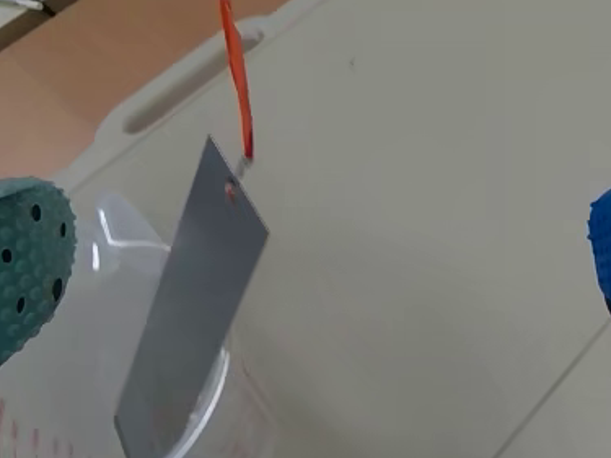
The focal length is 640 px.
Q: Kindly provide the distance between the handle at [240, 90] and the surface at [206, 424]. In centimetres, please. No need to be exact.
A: 23 centimetres
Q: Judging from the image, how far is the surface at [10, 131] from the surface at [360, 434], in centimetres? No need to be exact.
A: 60 centimetres
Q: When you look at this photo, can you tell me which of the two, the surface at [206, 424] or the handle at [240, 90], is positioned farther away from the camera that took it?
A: The handle at [240, 90]
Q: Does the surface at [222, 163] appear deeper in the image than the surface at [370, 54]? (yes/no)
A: No
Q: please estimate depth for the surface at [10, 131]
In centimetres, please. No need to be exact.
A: 73 centimetres
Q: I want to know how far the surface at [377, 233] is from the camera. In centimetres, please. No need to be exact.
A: 31 centimetres
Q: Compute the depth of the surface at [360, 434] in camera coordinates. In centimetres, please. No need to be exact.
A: 27 centimetres
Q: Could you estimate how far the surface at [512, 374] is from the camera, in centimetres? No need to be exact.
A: 27 centimetres
